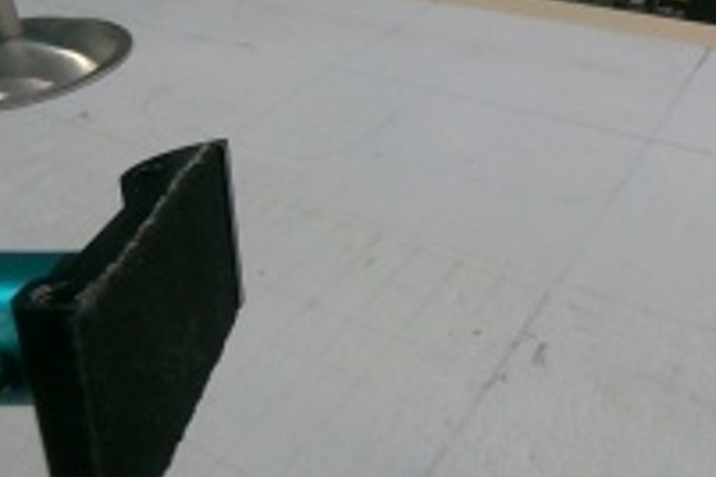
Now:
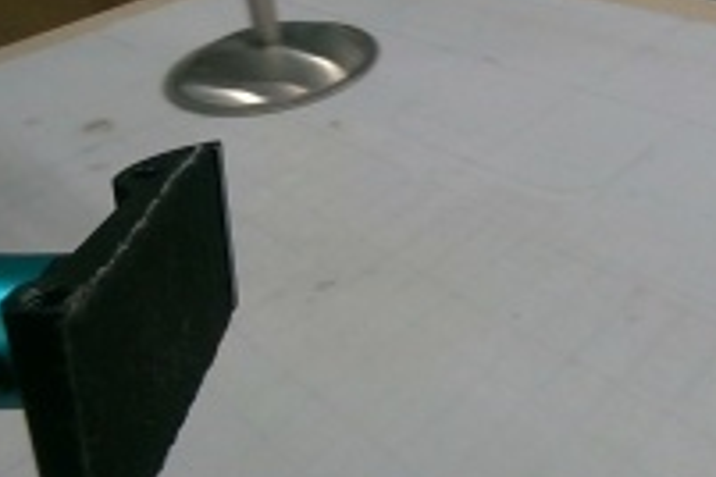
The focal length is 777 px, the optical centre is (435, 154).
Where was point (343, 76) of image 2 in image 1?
[93, 68]
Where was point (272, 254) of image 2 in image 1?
[10, 243]
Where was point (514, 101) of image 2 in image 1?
[268, 81]
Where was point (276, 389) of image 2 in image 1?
hidden
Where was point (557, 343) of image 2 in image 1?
[299, 291]
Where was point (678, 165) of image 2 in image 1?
[419, 127]
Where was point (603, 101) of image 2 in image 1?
[353, 76]
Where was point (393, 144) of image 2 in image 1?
[144, 128]
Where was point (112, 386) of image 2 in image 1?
on the gripper
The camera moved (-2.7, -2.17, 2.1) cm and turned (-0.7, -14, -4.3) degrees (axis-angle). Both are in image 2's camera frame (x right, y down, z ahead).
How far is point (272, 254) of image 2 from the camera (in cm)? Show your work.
In image 1: (10, 243)
Lens distortion: small
Corrected for the turn = (10, 243) rotated by (0.7, 14, 4.3) degrees = (227, 203)
Parallax in y = 203 - 254 = -51 px
Pixels from centre = 203 - 154 = 49 px
Depth = (focal length * move down - pixels from centre * move ahead) / parallax = (777 * (-2.17) - 49 * 2.1) / (-51) = (-1686.09 - 102.9) / (-51) = -1788.99 / (-51) = 35.1 cm
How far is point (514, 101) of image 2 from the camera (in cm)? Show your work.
In image 1: (268, 81)
Lens distortion: small
Corrected for the turn = (268, 81) rotated by (0.7, 14, 4.3) degrees = (466, 68)
Parallax in x = 466 - 514 = -48 px
Pixels from centre = 466 - 435 = 31 px
Depth = (focal length * move right - pixels from centre * move ahead) / parallax = (777 * (-2.7) - 31 * 2.1) / (-48) = (-2097.9 - 65.1) / (-48) = -2163 / (-48) = 45.1 cm
